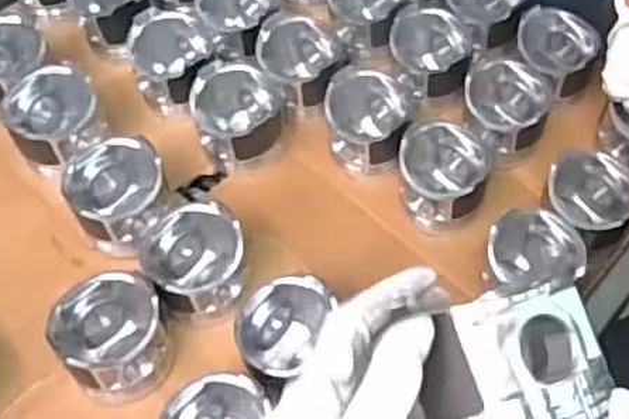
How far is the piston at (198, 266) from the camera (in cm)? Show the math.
Edges: (193, 202), (193, 317)
True size ≈ 10.1 cm
Size in pixels = 317 − 202 = 115 px
Focal length ≈ 800 px
Distance = focal length × true size ÷ size in pixels = 800 × 10.1 ÷ 115 = 70.3 cm
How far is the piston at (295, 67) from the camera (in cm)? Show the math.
Edges: (264, 22), (323, 100)
True size ≈ 10.1 cm
Size in pixels = √((323 − 264)² + (100 − 22)²) = 98 px
Distance = focal length × true size ÷ size in pixels = 800 × 10.1 ÷ 98 = 82.4 cm
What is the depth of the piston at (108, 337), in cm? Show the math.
Edges: (111, 271), (111, 404)
True size ≈ 11.0 cm
Size in pixels = 404 − 271 = 133 px
Distance = focal length × true size ÷ size in pixels = 800 × 11.0 ÷ 133 = 66.2 cm
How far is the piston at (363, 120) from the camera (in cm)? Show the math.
Edges: (367, 67), (367, 174)
True size ≈ 10.6 cm
Size in pixels = 174 − 67 = 107 px
Distance = focal length × true size ÷ size in pixels = 800 × 10.6 ÷ 107 = 79.3 cm
